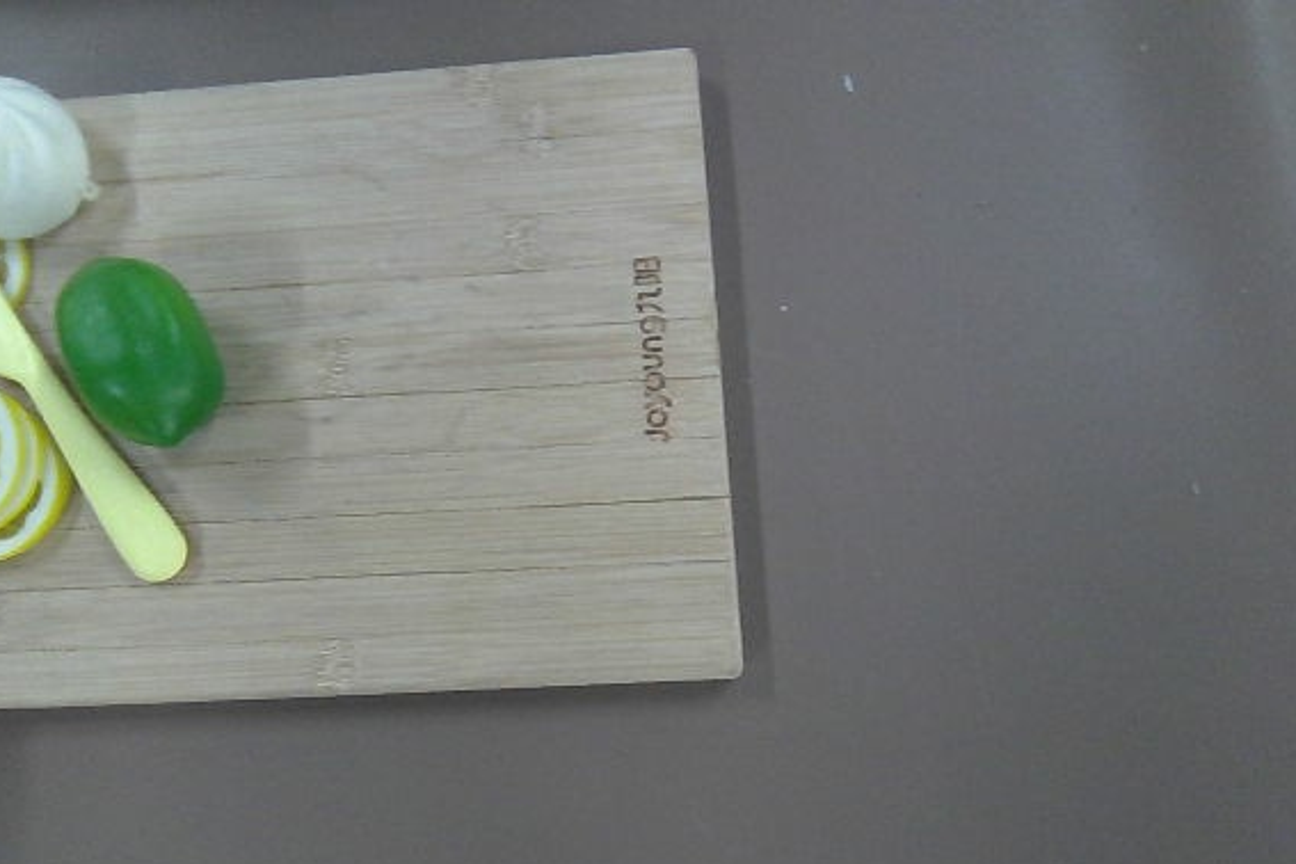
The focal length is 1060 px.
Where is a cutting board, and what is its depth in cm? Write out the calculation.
Location: (453, 481)
Edges: (264, 86), (294, 696)
Size in the image = sqrt((294 - 264)^2 + (696 - 86)^2) = 611 px
Physical size ≈ 23.5 cm
Depth = focal length * physical size / size in the image = 1060 * 23.5 / 611 = 40.8 cm
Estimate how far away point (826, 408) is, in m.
0.397
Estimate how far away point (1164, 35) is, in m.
0.409
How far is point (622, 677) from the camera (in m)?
0.375
